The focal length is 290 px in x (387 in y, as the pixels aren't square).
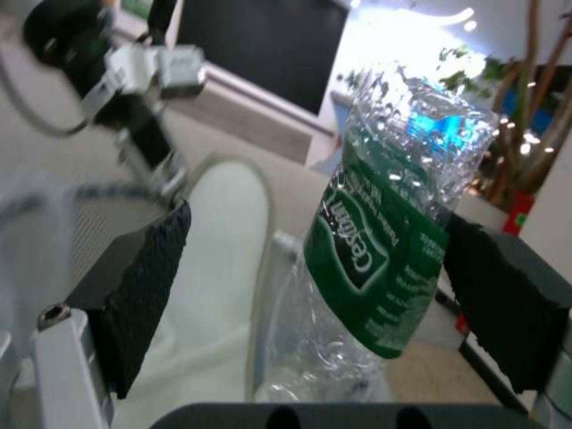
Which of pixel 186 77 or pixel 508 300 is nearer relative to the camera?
pixel 508 300

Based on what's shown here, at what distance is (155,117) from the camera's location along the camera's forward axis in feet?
0.734

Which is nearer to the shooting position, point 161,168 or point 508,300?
point 508,300

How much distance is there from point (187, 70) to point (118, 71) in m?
0.056

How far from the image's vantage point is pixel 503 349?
0.091 m

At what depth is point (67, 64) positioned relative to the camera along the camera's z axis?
0.206m

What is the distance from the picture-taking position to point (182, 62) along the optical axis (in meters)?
0.249

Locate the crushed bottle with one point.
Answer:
(382, 251)

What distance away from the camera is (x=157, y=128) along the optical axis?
22.3 centimetres

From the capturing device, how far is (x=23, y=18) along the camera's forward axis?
193 millimetres

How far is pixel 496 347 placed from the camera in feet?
0.305

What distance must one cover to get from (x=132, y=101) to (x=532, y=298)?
248 mm

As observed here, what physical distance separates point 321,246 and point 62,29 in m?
0.211

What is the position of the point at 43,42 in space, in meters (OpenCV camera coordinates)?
(-0.167, -0.088, 0.197)

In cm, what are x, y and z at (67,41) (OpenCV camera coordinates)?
(-15.3, -9.1, 20.1)

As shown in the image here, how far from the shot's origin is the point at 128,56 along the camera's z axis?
22.2cm
